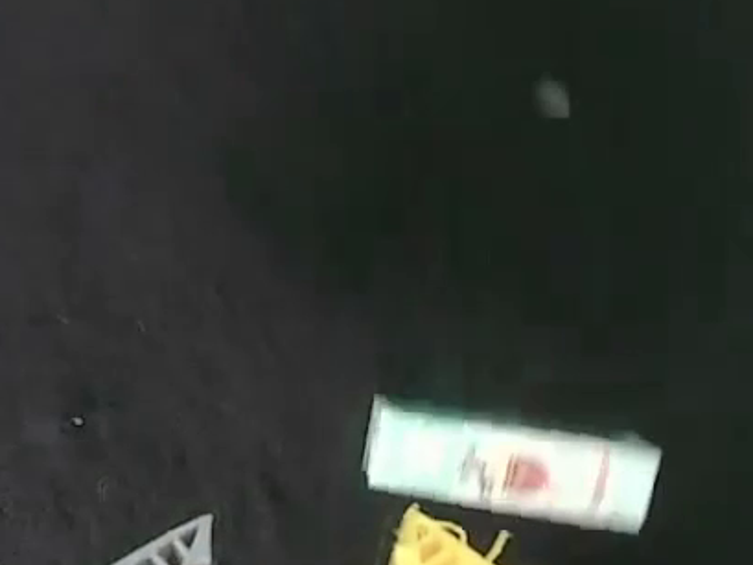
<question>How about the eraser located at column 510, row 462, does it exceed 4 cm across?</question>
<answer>No</answer>
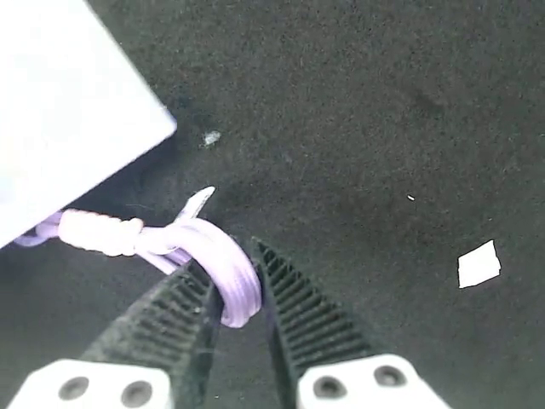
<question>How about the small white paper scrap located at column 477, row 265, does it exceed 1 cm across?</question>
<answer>Yes</answer>
